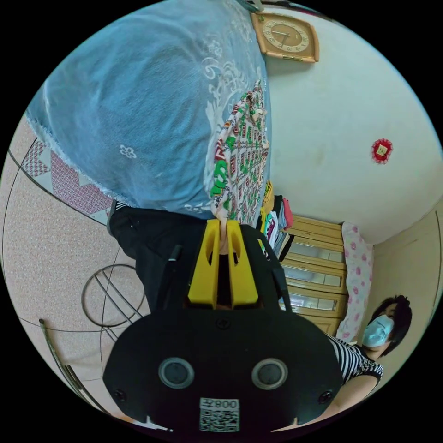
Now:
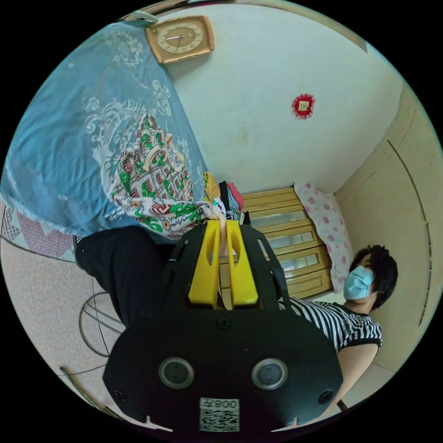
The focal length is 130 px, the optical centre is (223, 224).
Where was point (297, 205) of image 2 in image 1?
[339, 245]
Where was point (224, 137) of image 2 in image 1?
[298, 153]
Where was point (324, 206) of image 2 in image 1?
[362, 257]
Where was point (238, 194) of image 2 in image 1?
[289, 214]
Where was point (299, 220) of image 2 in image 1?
[335, 261]
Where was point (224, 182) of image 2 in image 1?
[280, 196]
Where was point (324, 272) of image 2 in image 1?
[334, 322]
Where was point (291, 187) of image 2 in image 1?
[339, 224]
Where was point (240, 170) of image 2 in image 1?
[300, 191]
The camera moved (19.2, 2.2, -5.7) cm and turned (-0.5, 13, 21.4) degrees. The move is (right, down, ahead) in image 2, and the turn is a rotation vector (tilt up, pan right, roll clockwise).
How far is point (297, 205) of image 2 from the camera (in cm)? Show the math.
Match in image 1: (339, 245)
Lens distortion: too large to triangulate
Estimated depth ≈ 212.1 cm
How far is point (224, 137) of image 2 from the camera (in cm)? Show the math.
Match in image 1: (298, 153)
Lens distortion: too large to triangulate
Estimated depth ≈ 123.6 cm
